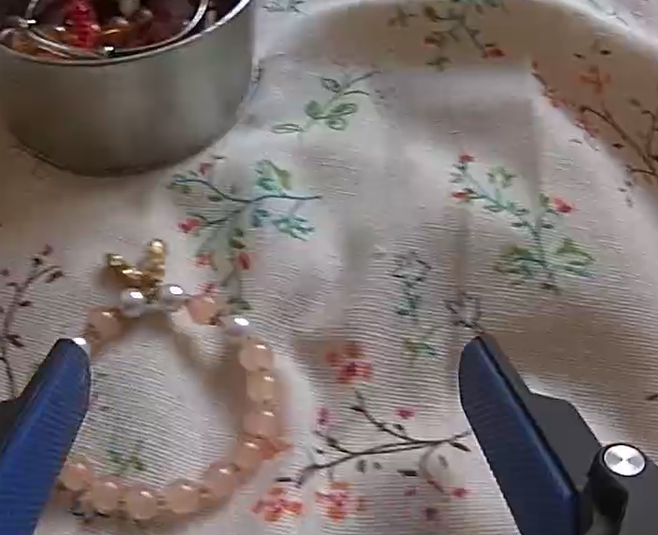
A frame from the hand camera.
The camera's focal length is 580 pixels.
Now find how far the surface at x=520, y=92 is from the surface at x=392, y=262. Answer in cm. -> 7.5 centimetres
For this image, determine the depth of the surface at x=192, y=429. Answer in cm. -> 12.6 centimetres
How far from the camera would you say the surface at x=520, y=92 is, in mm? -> 174 millimetres
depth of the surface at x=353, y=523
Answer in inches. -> 4.6 inches
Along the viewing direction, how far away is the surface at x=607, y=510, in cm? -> 7.2 centimetres
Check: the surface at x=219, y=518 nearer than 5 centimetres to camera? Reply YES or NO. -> NO
